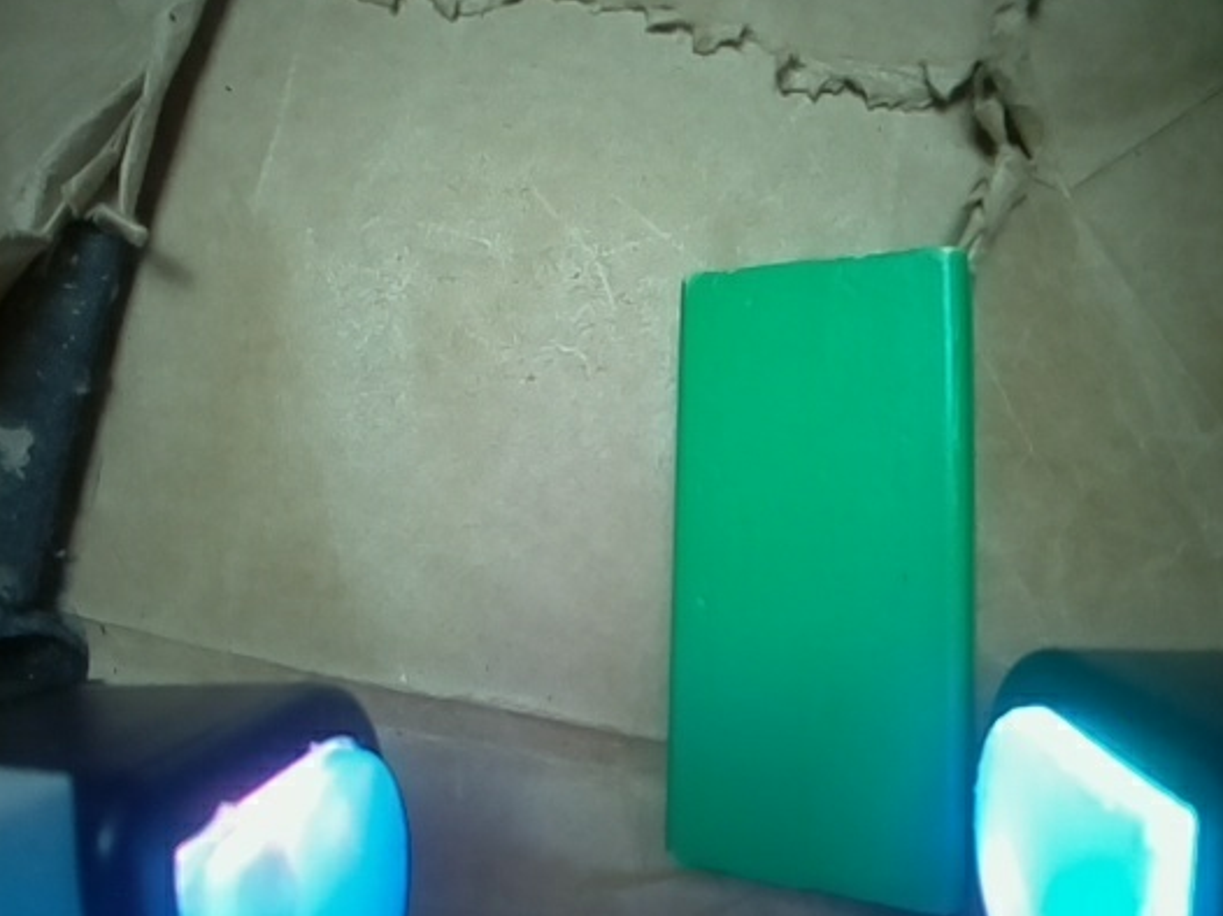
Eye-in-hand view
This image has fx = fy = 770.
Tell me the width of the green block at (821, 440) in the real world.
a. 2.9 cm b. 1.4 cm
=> a
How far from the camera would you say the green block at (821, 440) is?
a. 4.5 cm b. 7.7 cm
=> b
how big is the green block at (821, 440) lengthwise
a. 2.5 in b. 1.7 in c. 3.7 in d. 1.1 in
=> a
